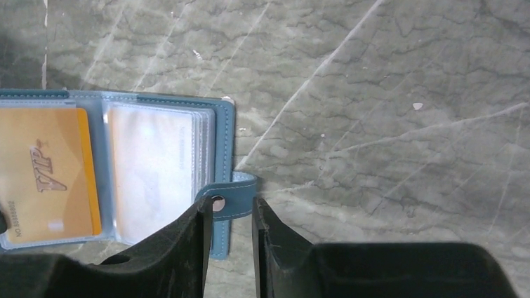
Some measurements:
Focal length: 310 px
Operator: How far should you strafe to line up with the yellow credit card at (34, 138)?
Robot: left by 11.3 centimeters
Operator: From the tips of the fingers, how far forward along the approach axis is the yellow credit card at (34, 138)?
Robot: approx. 4.0 centimeters
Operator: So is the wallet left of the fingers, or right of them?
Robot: left
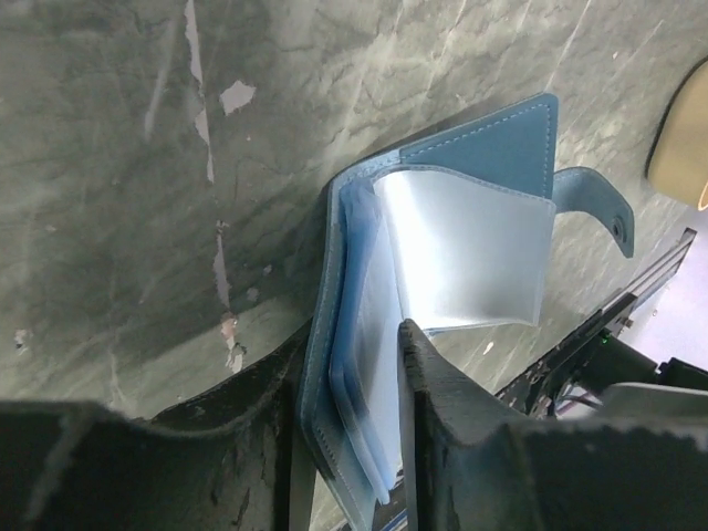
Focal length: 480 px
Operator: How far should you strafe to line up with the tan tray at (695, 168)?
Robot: right by 21.6 centimeters
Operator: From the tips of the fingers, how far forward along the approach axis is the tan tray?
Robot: approx. 17.6 centimeters
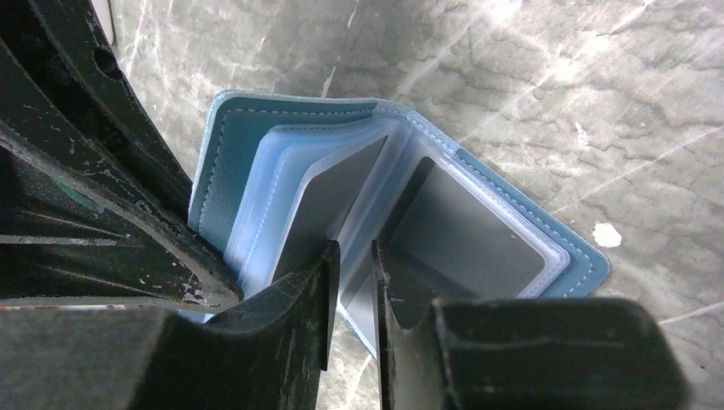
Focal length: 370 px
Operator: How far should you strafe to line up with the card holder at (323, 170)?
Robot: left by 0.7 centimeters
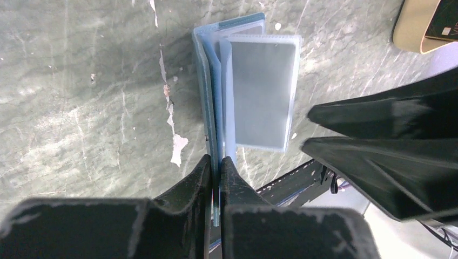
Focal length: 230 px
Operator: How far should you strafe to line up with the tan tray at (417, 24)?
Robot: right by 26.4 centimeters
